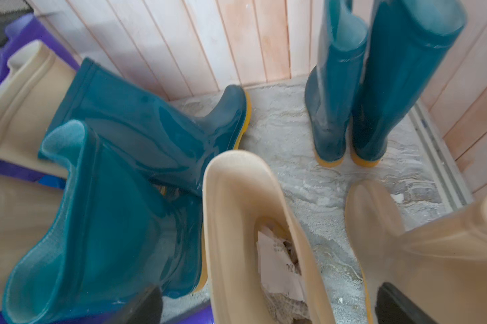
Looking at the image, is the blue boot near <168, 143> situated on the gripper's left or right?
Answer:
left
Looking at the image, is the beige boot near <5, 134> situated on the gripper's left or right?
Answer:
left
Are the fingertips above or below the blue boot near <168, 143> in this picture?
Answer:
below
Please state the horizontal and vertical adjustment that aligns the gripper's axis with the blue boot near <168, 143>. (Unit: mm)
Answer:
left 170mm, then down 41mm
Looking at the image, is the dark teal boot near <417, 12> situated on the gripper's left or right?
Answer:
right
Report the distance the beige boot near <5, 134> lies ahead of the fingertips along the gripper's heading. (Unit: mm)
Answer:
around 184mm
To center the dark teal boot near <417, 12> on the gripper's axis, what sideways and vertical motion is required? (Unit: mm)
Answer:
right 139mm, then up 117mm
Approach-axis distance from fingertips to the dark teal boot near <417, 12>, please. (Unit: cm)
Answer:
around 19.1cm
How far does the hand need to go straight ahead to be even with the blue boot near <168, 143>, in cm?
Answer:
around 28.3cm
